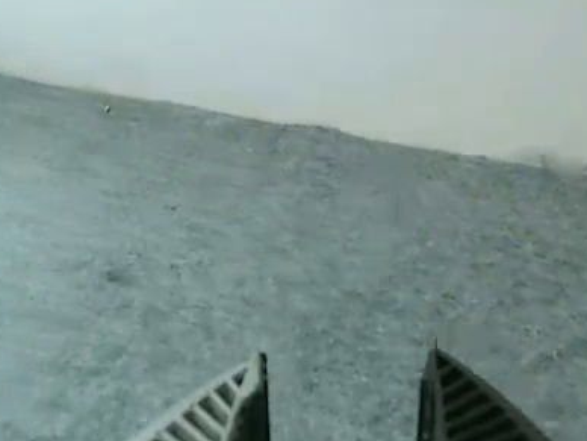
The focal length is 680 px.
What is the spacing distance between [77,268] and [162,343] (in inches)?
2.56

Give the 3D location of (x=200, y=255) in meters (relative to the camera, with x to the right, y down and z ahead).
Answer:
(-0.046, 0.017, 0.340)

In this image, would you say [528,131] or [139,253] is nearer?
[139,253]

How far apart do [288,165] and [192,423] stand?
318 mm

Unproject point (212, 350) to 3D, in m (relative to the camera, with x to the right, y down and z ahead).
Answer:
(-0.034, 0.055, 0.287)

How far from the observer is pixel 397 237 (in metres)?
0.364

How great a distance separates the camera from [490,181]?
421 mm

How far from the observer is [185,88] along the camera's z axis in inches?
19.18

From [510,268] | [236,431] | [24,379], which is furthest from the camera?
[510,268]

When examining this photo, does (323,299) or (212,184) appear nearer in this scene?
(323,299)

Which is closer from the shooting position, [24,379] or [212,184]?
[24,379]

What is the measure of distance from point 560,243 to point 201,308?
200 millimetres

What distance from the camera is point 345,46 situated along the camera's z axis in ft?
1.457

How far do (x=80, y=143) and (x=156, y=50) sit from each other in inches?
3.72

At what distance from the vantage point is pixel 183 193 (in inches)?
15.23

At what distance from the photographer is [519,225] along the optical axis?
0.382 metres

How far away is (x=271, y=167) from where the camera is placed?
0.416 meters

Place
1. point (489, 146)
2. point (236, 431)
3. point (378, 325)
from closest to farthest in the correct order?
1. point (236, 431)
2. point (378, 325)
3. point (489, 146)

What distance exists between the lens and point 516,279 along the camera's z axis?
341 mm

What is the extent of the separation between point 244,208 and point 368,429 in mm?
157

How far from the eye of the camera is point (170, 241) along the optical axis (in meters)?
0.347

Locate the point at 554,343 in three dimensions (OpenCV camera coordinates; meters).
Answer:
(0.119, 0.056, 0.304)
